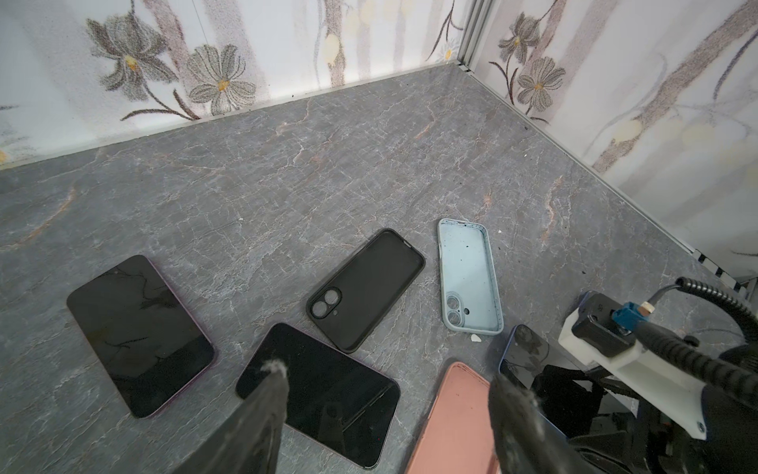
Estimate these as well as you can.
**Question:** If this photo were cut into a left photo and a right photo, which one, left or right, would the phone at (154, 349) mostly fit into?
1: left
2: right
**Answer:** 1

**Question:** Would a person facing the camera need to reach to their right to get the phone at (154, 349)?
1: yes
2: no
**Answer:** 1

